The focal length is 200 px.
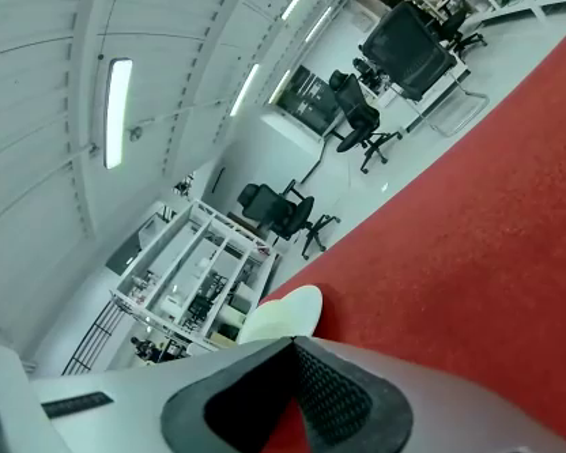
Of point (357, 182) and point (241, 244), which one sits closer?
point (357, 182)

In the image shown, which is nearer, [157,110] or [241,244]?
[157,110]

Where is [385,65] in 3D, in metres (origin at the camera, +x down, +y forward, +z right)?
(-1.098, 1.109, 0.670)

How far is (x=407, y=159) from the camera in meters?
1.629

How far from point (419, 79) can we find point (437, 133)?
0.516 meters

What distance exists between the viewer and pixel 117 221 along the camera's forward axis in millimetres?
2808

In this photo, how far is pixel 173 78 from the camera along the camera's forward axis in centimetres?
229.0

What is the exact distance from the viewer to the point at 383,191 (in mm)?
1737

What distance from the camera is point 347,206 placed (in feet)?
7.376

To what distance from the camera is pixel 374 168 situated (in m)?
2.156

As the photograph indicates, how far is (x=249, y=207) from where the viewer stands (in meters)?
2.469

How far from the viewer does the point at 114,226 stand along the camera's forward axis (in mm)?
2753

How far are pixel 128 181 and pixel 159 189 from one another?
2.341ft

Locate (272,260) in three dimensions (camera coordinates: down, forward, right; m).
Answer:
(0.571, 3.419, -0.174)

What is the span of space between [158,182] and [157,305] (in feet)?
7.553

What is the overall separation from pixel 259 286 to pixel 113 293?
192.5cm

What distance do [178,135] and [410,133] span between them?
337.7 cm

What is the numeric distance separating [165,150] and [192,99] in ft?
3.274

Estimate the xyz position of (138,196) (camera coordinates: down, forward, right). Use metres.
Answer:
(-0.543, 3.184, -2.502)

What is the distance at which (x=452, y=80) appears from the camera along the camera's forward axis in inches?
52.88
